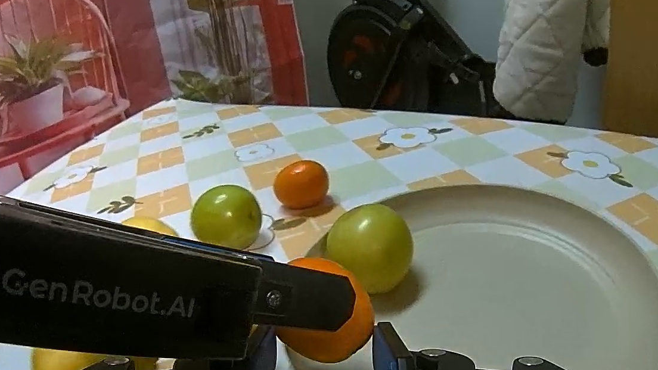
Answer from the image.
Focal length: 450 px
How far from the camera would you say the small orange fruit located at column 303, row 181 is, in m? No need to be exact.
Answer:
Around 0.33 m
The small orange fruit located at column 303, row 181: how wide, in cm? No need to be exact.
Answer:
Around 4 cm
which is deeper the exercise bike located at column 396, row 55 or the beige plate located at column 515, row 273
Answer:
The exercise bike
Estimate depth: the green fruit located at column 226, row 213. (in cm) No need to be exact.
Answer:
Around 28 cm
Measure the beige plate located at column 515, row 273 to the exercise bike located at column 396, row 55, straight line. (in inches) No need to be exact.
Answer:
Around 43 in
